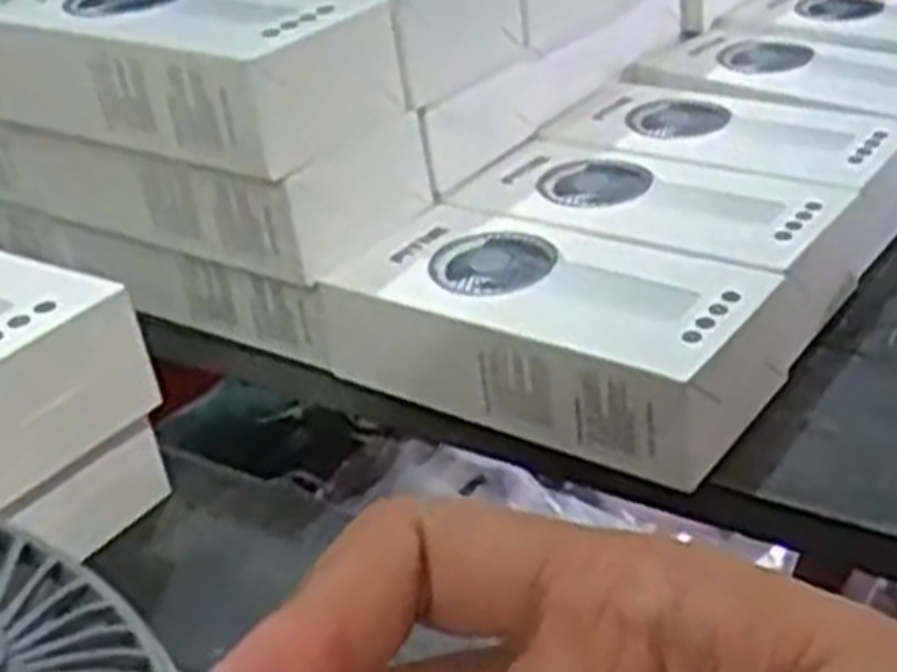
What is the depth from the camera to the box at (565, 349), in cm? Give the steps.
Edges: (351, 263), (773, 396)
Actual span parallel to the image plane ≈ 15.0 cm
Span in the image = √((773 - 351)² + (396 - 263)²) = 442 px
Focal length ≈ 1260 px
Distance from the camera = focal length × actual span / span in the image = 1260 × 15.0 / 442 = 42.8 cm
